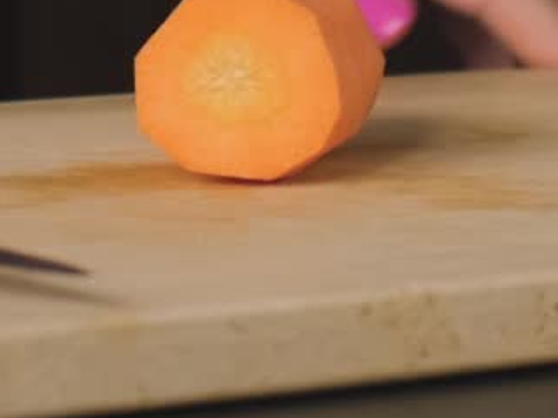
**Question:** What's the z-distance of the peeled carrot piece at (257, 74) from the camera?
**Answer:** 91.0 centimetres

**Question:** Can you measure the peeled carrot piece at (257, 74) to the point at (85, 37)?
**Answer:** 104.2 centimetres

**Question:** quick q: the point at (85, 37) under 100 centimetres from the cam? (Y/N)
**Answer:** N

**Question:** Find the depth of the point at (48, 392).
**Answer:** 81.7 centimetres

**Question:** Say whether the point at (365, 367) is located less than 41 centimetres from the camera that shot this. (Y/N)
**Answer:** N

